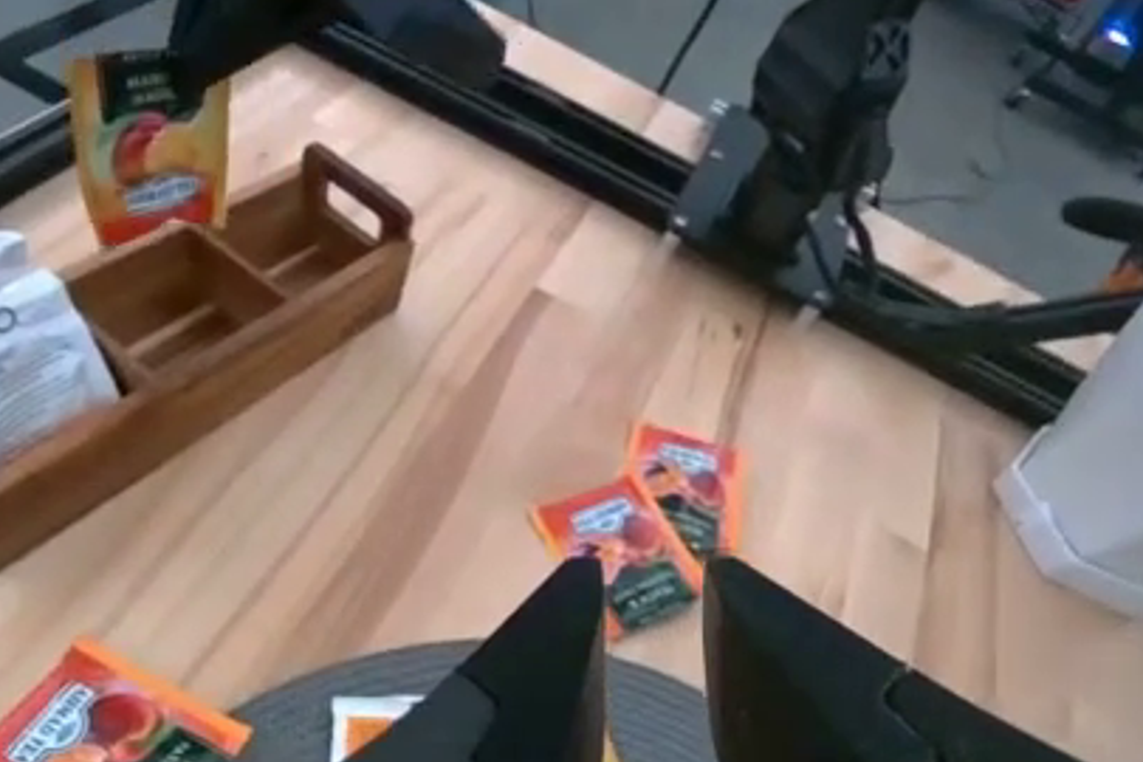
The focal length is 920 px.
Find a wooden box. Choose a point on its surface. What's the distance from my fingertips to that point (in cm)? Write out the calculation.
Where the fingertips would meet: at (659, 605), depth ≈ 11.0 cm
Wooden box: at (218, 309), depth ≈ 45.2 cm
Ahead = object depth − fingertip depth = 45.2 − 11.0 = 34.2 cm
Right of the fingertips ≈ -18.7 cm
Down from the fingertips ≈ -8.7 cm
Distance = √(ahead² + right² + down²) = √(34.2² + (-18.7)² + (-8.7)²) = 39.9 cm
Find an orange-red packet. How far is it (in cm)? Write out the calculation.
Position in the image: (608, 526)
Edge pixels: (583, 494), (665, 620)
Size in the image = √((665 − 583)² + (620 − 494)²) = 150 px
True size ≈ 7.5 cm
Depth = focal length × true size ÷ size in the image = 920 × 7.5 ÷ 150 = 46.0 cm
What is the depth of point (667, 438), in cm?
51.4
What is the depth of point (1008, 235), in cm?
278.4
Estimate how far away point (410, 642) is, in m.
0.388
